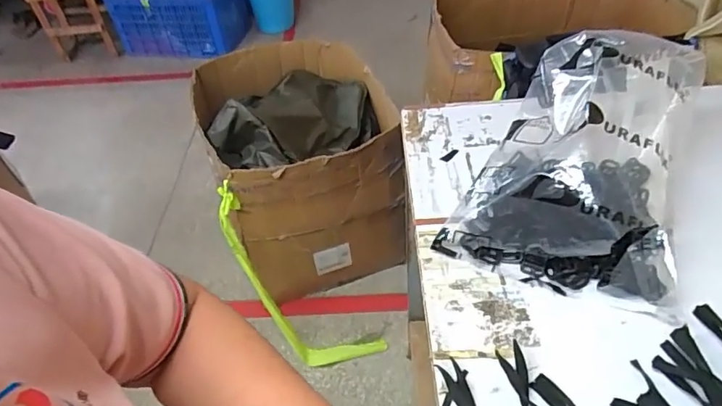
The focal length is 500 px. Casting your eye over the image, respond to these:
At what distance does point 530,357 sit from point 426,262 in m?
0.158

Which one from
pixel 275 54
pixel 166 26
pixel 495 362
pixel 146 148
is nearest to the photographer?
pixel 495 362

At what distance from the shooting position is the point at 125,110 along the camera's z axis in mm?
1979

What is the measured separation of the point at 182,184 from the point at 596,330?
154.5 centimetres

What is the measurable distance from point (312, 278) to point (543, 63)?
938 millimetres

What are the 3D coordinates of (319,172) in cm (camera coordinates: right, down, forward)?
(-9.4, -6.8, 111.4)

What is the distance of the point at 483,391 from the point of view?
0.482 m

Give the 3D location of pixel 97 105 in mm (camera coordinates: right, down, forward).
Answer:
(-1082, -400, 2039)

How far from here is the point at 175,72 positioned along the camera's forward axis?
89.28 inches

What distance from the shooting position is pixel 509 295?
554 millimetres

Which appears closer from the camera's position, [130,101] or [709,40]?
[709,40]

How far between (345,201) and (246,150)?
265 millimetres

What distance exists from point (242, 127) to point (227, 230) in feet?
0.763

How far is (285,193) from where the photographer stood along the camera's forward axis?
1132 mm

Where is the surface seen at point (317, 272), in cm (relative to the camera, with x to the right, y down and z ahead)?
(-11.8, 18.9, 135.6)

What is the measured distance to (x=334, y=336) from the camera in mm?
1332

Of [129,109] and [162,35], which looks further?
[162,35]

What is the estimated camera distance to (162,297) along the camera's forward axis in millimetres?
348

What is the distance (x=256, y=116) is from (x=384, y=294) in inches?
25.38

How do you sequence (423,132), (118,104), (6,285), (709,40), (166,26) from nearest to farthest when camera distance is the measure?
(6,285)
(423,132)
(709,40)
(118,104)
(166,26)

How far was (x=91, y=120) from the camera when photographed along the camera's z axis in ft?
6.364

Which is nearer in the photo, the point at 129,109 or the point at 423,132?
the point at 423,132

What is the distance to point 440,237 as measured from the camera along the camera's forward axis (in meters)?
0.601
